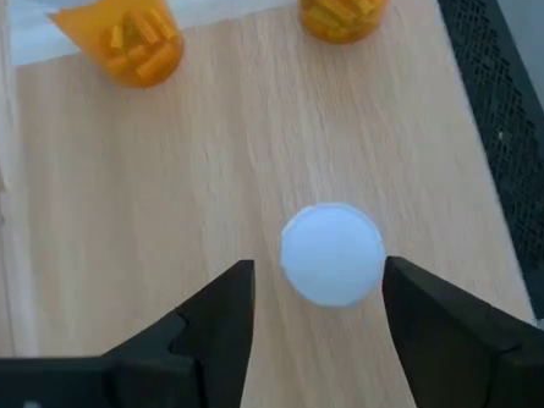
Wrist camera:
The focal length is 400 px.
in the photo, does the bottle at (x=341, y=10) have to go down or up to get to the white cap at (x=333, y=254)?
down
The white cap at (x=333, y=254) is staying where it is; to get the bottle there, must it go farther from the camera or closer to it?
closer
With the gripper camera view in mind, would the white cap at (x=333, y=254) be wider than 1 cm?
yes
